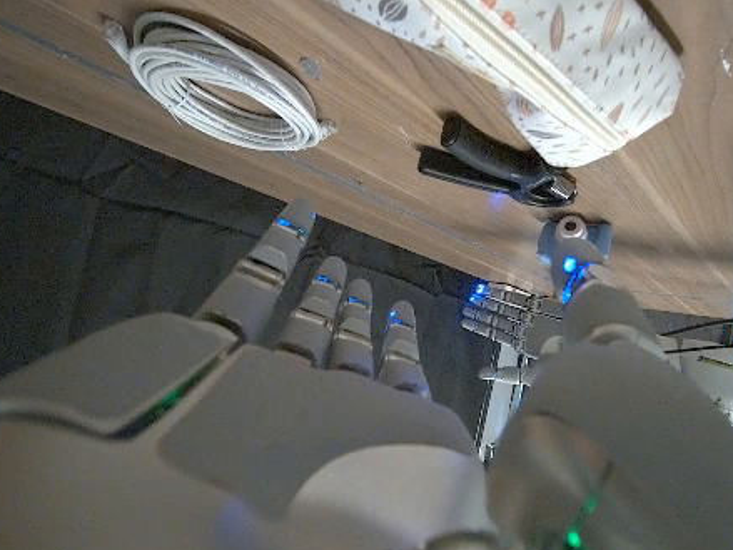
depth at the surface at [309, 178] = 56.3 cm
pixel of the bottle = not found
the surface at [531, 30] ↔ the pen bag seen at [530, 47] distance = 0.5 cm
